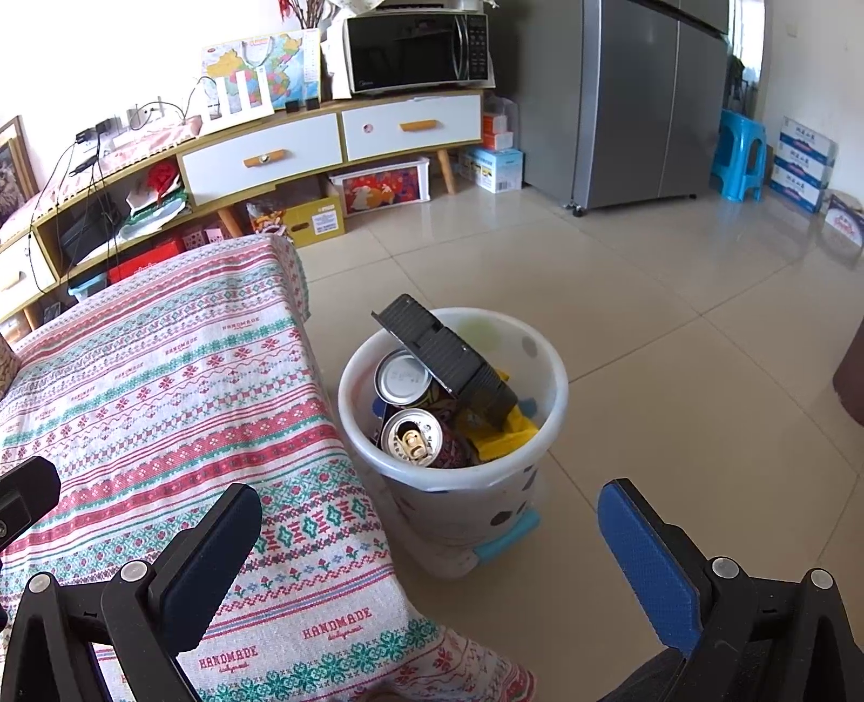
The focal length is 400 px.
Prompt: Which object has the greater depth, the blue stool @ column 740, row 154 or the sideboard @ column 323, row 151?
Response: The blue stool.

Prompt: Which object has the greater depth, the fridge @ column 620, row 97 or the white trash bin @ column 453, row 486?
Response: The fridge.

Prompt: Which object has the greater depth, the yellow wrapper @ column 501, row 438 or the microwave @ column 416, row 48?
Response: The microwave.

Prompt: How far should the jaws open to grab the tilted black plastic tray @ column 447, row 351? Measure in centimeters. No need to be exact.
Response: Approx. 4 centimeters.

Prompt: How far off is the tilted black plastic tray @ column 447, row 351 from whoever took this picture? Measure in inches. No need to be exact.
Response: Approx. 12 inches.

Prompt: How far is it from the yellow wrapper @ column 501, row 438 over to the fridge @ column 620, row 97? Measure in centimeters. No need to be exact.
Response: Approx. 123 centimeters.

